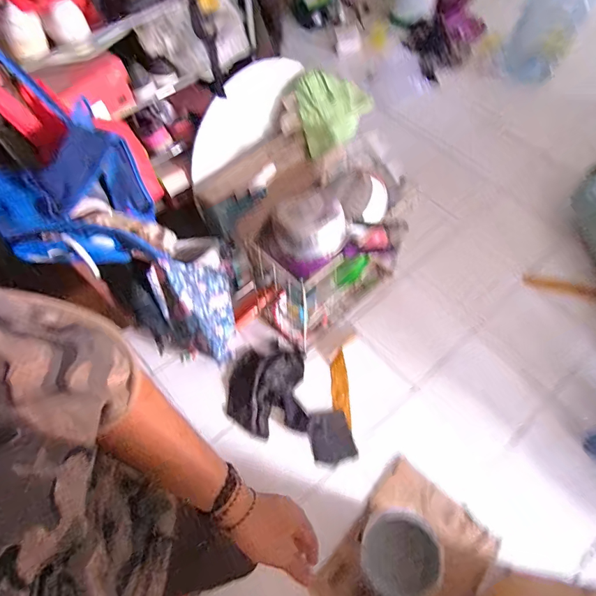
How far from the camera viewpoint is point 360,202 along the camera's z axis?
1.03 meters

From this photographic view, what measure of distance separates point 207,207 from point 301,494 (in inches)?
34.47

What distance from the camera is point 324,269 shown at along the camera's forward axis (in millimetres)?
1001

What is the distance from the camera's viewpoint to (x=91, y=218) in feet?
2.51

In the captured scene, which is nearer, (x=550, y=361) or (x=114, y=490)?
(x=114, y=490)

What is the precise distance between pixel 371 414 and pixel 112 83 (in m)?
1.13

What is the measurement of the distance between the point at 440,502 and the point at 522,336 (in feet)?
2.07

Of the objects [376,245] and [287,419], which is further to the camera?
[287,419]

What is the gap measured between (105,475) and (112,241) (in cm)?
53.3

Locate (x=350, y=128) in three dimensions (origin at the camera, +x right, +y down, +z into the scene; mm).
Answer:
(161, -519, 1233)

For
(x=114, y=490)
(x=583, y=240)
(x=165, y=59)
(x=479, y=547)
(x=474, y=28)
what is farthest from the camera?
(x=474, y=28)

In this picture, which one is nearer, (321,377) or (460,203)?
(321,377)

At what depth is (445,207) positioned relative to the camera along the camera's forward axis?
1.63 metres

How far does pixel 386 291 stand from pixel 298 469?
0.69 m

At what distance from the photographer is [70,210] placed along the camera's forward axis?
2.497 feet

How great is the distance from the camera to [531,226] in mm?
1675

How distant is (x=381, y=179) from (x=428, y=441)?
789 millimetres

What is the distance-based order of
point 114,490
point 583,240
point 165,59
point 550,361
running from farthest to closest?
point 583,240
point 550,361
point 165,59
point 114,490

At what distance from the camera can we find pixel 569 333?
1394 millimetres

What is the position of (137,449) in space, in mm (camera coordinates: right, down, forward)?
(-143, 135, 361)

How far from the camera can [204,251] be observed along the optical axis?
3.765 feet

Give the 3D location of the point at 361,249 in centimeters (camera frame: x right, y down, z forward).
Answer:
(16.6, -12.6, 104.9)

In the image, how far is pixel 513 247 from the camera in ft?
5.27
